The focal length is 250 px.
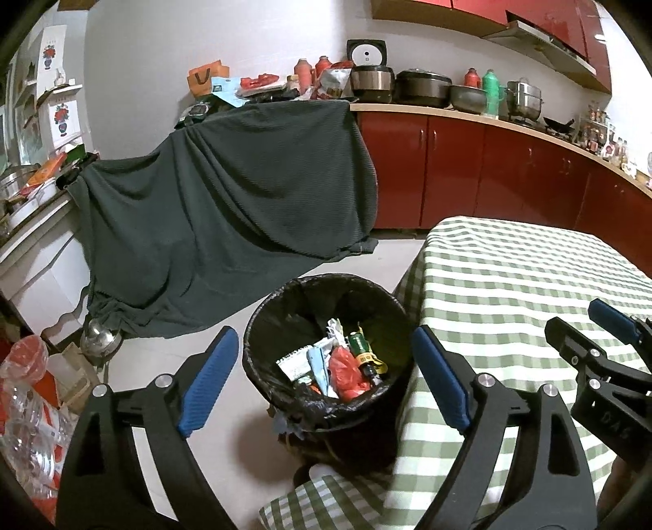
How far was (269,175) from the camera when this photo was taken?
1210 millimetres

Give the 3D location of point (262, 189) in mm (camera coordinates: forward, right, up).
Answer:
(1245, -335, 388)

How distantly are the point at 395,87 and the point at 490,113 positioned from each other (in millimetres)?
625

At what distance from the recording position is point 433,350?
0.293 feet

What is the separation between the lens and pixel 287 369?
1.069 ft

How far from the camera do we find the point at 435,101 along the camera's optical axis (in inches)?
43.30

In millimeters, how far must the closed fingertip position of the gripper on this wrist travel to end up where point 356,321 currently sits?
292

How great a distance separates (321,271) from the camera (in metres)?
1.275

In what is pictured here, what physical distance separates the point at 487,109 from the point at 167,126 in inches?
89.96

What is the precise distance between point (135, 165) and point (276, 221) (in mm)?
910

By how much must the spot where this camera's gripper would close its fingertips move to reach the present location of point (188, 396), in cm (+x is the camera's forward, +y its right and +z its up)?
(-6.6, -4.5, -0.8)

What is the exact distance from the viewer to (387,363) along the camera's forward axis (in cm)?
33.9

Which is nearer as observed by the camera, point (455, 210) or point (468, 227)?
point (468, 227)

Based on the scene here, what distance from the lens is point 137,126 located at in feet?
4.792

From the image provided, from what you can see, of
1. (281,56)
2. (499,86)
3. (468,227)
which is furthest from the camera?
(281,56)

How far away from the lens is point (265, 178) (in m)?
1.217

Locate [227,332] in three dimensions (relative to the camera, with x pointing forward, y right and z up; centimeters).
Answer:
(10.3, -4.4, -3.1)

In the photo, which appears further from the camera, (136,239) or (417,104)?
(417,104)

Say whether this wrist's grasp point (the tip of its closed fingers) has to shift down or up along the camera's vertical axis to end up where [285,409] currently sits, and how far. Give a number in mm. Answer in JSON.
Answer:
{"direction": "down", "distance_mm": 127}

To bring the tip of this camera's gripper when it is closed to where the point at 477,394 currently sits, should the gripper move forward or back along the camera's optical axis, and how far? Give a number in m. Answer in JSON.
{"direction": "back", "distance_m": 0.067}

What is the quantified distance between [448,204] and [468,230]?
993mm

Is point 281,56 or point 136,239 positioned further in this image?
point 281,56

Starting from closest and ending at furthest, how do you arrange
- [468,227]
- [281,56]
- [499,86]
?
[468,227], [499,86], [281,56]

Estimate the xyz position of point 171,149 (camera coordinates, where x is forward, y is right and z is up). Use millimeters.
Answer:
(1134, -886, 652)

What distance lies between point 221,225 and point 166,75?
1.437 m

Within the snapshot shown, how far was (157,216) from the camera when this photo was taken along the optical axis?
1.139 metres

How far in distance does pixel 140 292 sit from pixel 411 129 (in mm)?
1594
